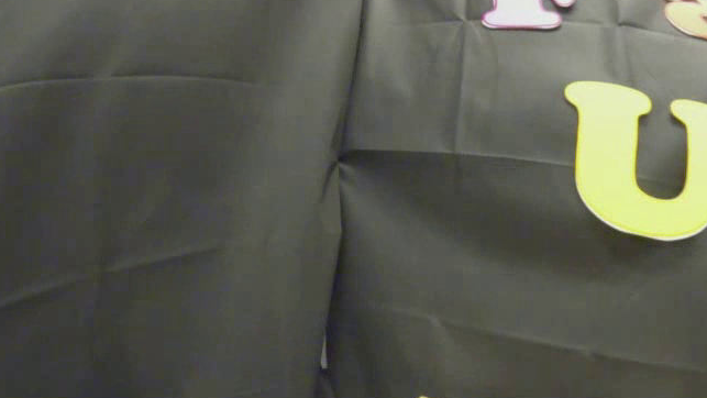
Q1. Tell me the distance between the camera and pixel <552, 312>. Measure in centimetres. Roughly is fine.
A1. Approximately 50 centimeters.

Q2. From the camera, how far is pixel <664, 190>, in centimetres? Roughly is fine.
A2. Approximately 40 centimeters.

Q3. how far apart pixel <110, 271> and pixel <664, 190>
Measure in centimetres. Roughly is fine.
A3. Roughly 90 centimeters.

Q4. Is it pixel <228, 220> or pixel <117, 235> that's closer to the camera?
A4. Pixel <117, 235> is closest.

Q5. Find the depth of pixel <110, 271>. Measure in centimetres. Roughly is fine.
A5. 46 centimeters from the camera.

Q6. Is pixel <121, 283> nearer to the camera than pixel <288, 166>, or the other way round?
A6. The closer one is pixel <121, 283>.

Q7. Pixel <228, 220> and pixel <552, 312>: distance, in centimetres? Roughly is fine.
A7. They're about 60 centimeters apart.

